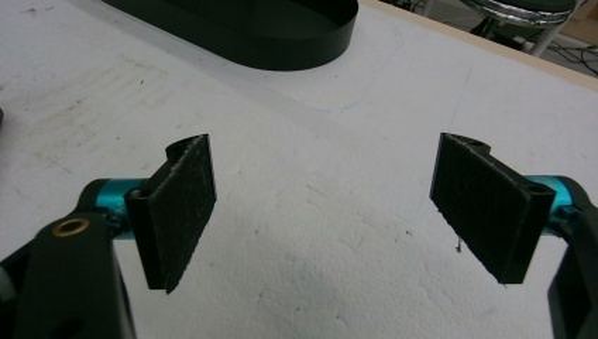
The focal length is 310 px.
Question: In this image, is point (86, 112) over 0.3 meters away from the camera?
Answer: No

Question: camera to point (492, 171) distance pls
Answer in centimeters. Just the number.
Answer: 8

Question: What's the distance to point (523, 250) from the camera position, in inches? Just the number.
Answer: 3

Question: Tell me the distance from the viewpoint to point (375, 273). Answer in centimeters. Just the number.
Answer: 16

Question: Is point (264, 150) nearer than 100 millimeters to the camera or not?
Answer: No

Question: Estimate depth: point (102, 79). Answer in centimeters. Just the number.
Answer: 23

